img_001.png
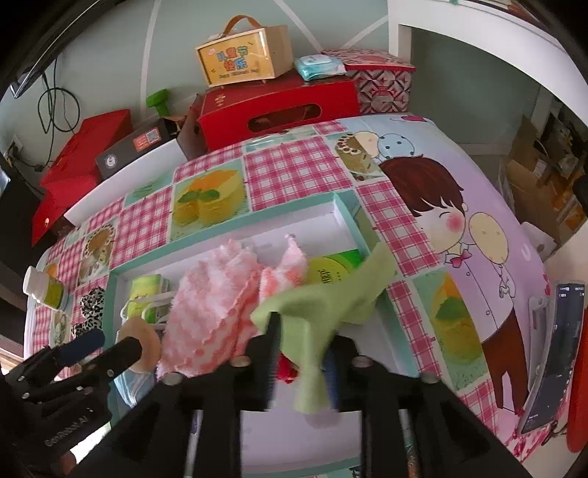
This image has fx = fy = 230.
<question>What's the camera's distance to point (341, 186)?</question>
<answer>25.6 cm</answer>
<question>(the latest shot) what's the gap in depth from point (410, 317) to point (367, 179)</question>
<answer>8.3 cm</answer>
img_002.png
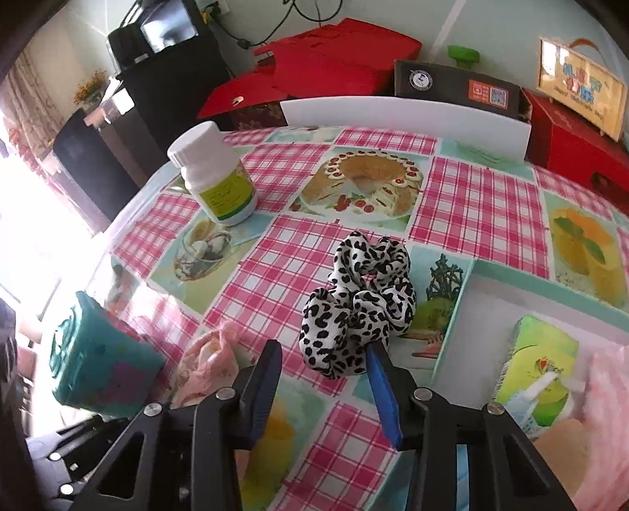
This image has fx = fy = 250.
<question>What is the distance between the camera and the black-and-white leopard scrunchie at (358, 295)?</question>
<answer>12.7 cm</answer>
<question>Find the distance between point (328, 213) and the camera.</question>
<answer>22.3 cm</answer>
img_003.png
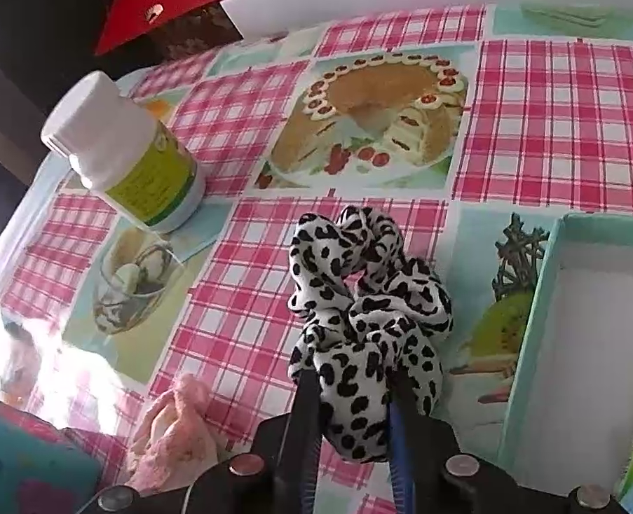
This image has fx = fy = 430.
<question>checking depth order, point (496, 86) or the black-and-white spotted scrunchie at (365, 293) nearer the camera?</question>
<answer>The black-and-white spotted scrunchie at (365, 293)</answer>
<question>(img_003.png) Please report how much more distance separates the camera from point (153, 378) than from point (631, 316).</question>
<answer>8.6 cm</answer>
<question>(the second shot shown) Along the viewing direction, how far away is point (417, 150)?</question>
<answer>24.9 cm</answer>
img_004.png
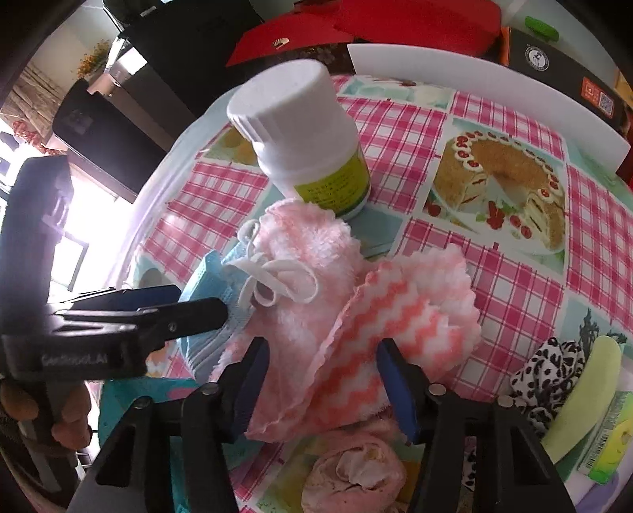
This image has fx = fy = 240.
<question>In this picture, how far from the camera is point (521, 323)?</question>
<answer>10.7 cm</answer>
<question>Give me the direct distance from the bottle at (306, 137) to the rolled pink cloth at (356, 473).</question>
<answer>16.5 cm</answer>
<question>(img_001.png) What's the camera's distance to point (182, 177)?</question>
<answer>31.5 cm</answer>
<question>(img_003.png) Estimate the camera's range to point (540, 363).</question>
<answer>12.6 cm</answer>
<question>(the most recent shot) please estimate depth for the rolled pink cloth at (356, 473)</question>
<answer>9.5 cm</answer>
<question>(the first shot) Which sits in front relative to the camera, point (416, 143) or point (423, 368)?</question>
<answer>Point (423, 368)</answer>
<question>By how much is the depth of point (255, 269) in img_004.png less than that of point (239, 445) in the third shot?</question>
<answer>4.2 cm</answer>
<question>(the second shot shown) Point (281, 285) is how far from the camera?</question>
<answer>18.7 cm</answer>
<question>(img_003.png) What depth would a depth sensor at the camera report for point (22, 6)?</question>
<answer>47.6 cm</answer>
